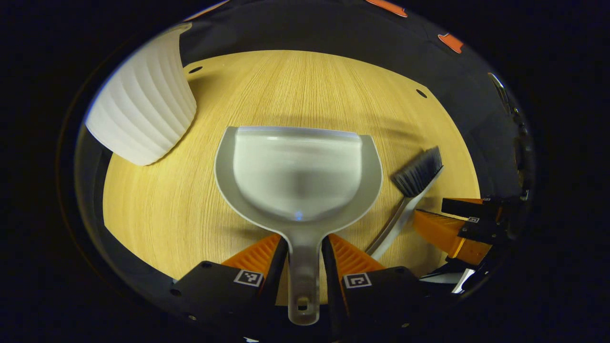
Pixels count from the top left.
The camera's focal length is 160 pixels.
Input: How far do you reckon the dustpan @ (298, 174) is from the surface at (197, 208)? Use metres. A rough figure will do. Reply in plain English.
Output: About 0.14 m apart.
Input: Tell me whether the surface at (263, 274) is closer to the camera than the surface at (387, 145). Write 1 for yes and 0 for no.
Output: 1
Input: Please estimate how far the surface at (263, 274) lies from the surface at (262, 223). Use metres. A rough figure will do. Reply in plain English.
Output: Roughly 0.06 m.
Input: camera to the dustpan @ (298, 174) distance pls
Use metres. A rough figure will do. Reply in plain English.
Output: That's 0.17 m.
Input: how much deeper in the frame is the surface at (267, 206) than the surface at (262, 274)
Use metres. A rough figure will do. Reply in plain English.
Output: 0.09 m behind.
